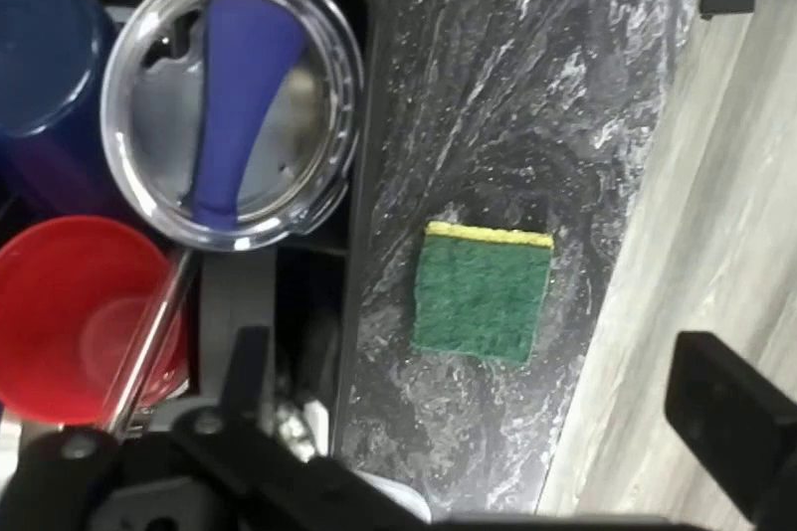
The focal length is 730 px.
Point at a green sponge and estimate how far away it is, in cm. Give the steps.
Pixel: (483, 298)
Edges: (414, 283), (543, 301)
Apparent span = √((543 - 414)² + (301 - 283)²) = 130 px
Actual span ≈ 7.3 cm
Distance = focal length · actual span / apparent span = 730 · 7.3 / 130 = 41.0 cm
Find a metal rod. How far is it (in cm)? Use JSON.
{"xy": [147, 347], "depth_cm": 24.0}
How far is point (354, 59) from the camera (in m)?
0.227
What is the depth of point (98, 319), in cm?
34.2
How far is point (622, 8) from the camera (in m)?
0.346
